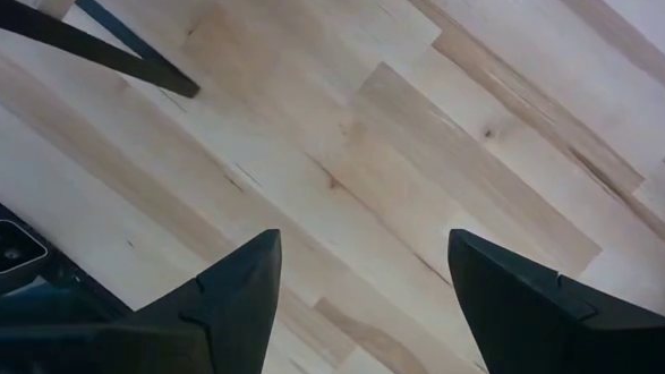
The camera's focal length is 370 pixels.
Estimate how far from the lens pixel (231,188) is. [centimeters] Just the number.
28.4
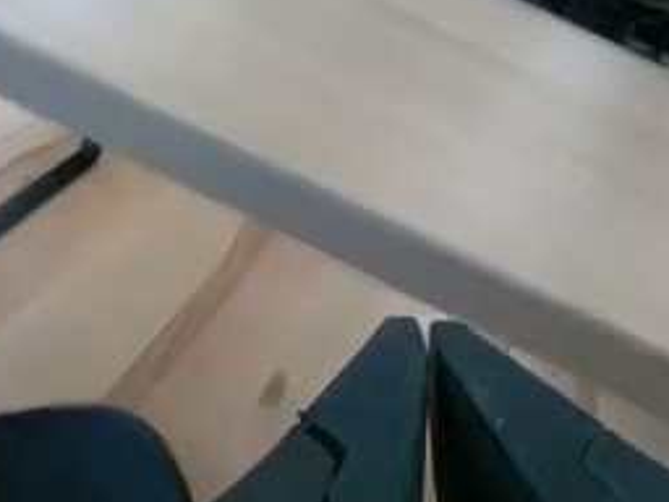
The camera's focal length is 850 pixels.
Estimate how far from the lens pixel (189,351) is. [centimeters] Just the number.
35.2
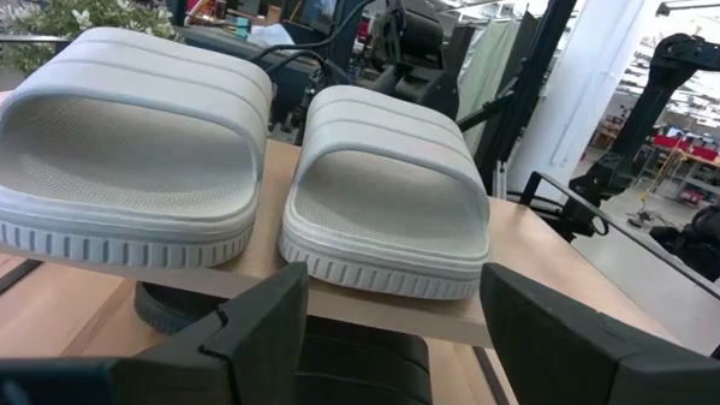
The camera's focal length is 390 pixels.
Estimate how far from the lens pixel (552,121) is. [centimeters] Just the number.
346.0
